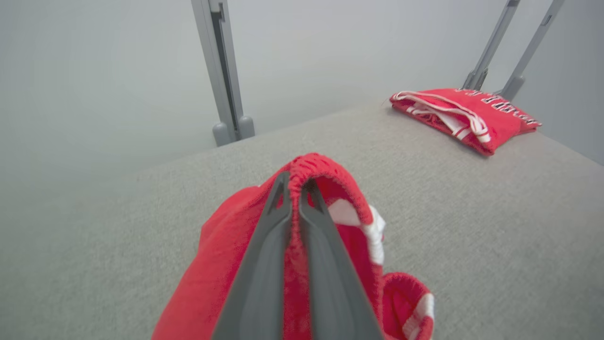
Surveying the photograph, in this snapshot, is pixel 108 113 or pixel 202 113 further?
pixel 202 113

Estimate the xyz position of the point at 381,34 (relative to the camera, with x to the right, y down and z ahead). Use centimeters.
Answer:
(23.2, -37.2, 64.8)

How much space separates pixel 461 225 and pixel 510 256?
0.046 metres

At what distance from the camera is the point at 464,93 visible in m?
0.421

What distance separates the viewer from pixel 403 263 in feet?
0.643

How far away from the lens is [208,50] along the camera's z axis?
472mm

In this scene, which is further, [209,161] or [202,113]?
[202,113]

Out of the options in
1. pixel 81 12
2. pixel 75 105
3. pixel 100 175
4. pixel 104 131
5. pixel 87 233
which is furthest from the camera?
pixel 100 175

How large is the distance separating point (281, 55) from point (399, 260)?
0.512m

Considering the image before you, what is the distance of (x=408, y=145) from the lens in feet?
1.066

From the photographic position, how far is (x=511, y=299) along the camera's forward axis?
17.8cm

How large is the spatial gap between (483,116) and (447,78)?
0.700 m

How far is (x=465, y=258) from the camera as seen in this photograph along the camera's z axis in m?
0.201

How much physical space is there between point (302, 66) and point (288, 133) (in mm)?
316

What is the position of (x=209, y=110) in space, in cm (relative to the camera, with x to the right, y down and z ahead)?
(-22.0, -12.9, 54.9)

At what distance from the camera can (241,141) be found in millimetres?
357

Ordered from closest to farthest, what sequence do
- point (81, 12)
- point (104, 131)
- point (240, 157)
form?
point (240, 157)
point (81, 12)
point (104, 131)

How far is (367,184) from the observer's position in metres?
0.264

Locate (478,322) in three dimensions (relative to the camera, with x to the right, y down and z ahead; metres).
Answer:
(0.134, 0.120, 0.166)

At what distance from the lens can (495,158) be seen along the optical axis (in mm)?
310

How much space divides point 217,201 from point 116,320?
122 mm

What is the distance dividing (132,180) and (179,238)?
0.129 meters

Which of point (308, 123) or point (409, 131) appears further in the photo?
point (308, 123)
